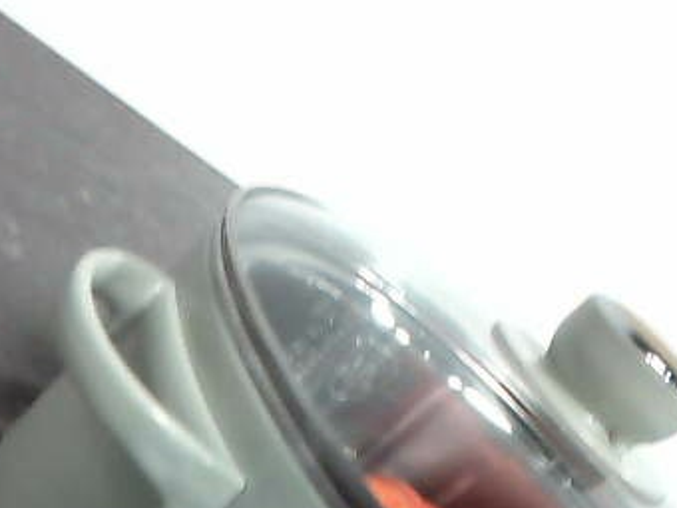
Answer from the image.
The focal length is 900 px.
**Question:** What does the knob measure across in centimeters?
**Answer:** 2.9cm wide.

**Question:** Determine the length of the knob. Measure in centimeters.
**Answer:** Around 4.6cm long.

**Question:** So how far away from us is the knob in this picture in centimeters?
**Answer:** It's about 25.8cm away.

